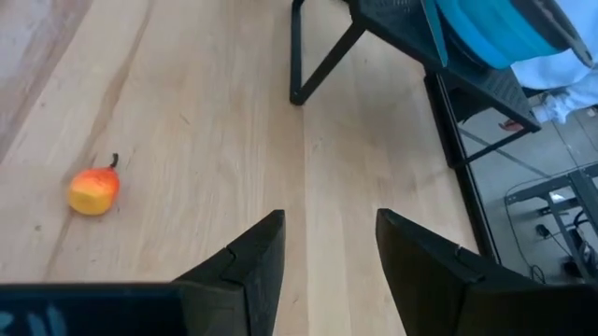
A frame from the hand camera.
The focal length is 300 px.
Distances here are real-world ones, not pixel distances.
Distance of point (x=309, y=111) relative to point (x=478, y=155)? Estimated: 28.1 centimetres.
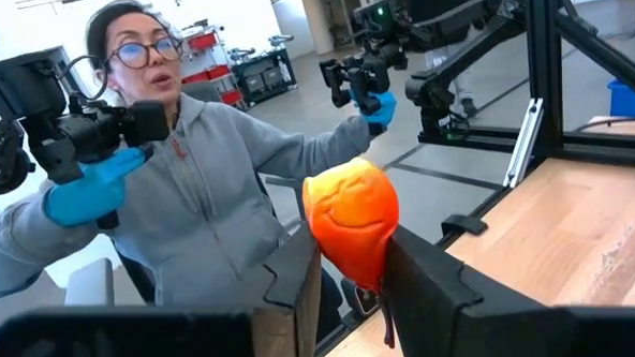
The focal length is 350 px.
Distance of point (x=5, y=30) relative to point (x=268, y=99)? Estimated: 304.6 centimetres.
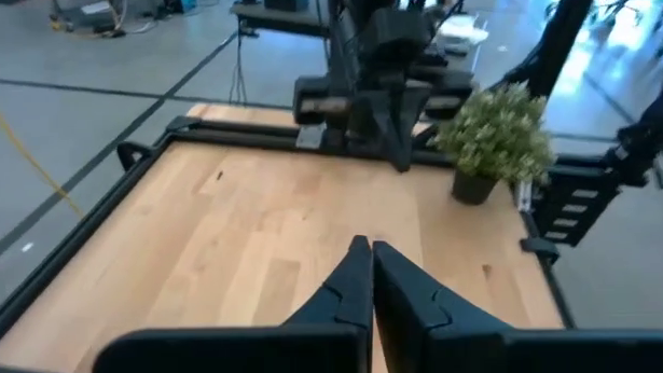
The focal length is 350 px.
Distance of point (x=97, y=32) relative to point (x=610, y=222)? Estimated: 496.4 centimetres.
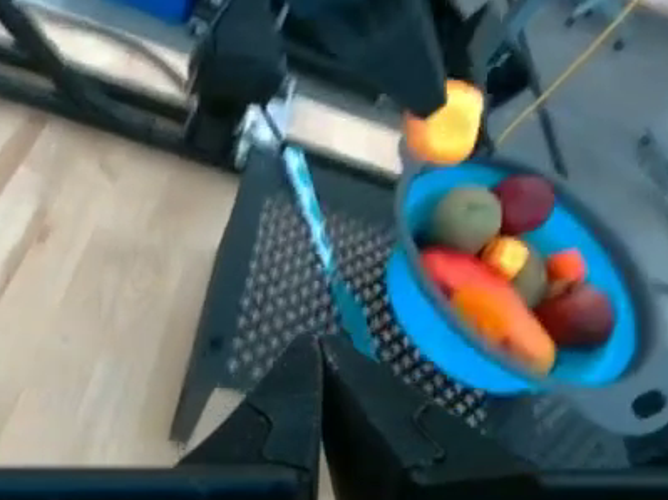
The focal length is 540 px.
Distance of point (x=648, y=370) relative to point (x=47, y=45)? Estimated: 57.4 centimetres.
